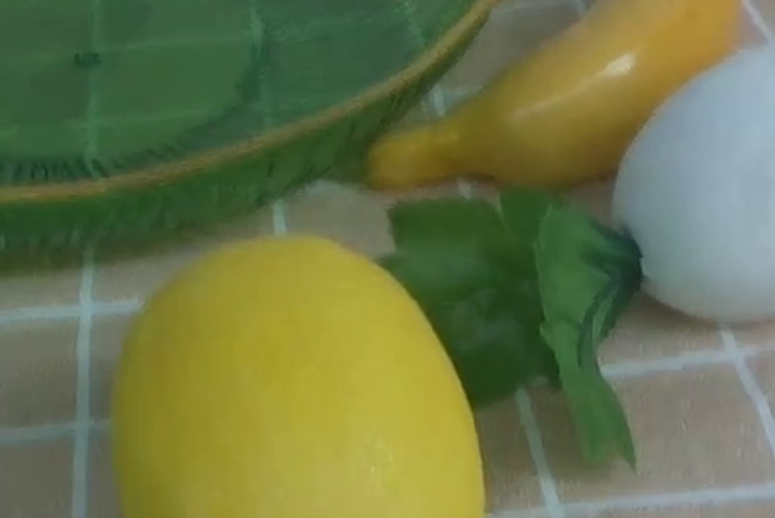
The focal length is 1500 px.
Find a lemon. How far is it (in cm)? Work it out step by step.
Pixel: (291, 415)
Endpoints: (122, 503), (474, 431)
Size in the image = √((474 − 122)² + (503 − 431)²) = 359 px
Actual size ≈ 6.2 cm
Depth = focal length × actual size / size in the image = 1500 × 6.2 / 359 = 25.9 cm
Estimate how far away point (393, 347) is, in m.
0.258
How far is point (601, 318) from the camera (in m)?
0.322
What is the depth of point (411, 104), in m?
0.377
